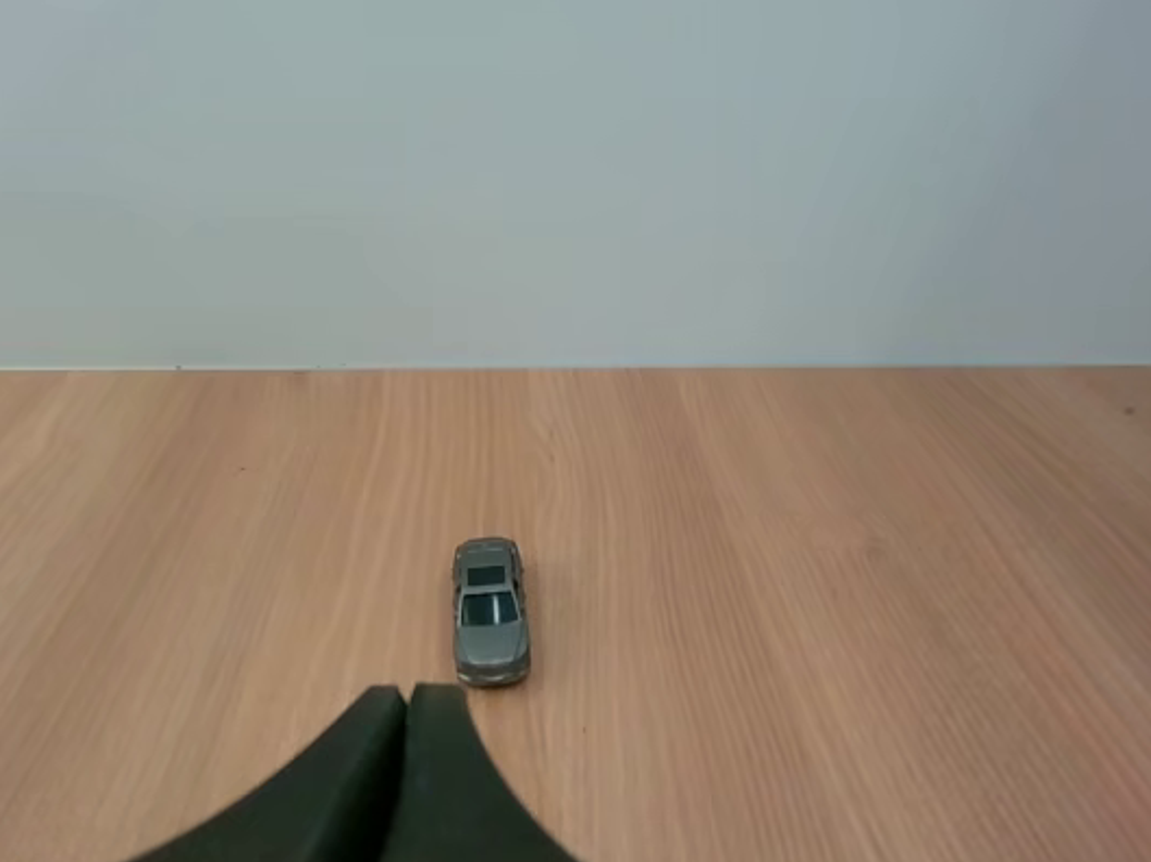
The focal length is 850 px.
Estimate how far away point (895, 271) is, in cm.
46.1
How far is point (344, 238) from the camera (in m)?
0.444
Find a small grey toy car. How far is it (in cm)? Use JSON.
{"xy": [490, 632], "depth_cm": 29.2}
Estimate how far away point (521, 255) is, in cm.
45.1
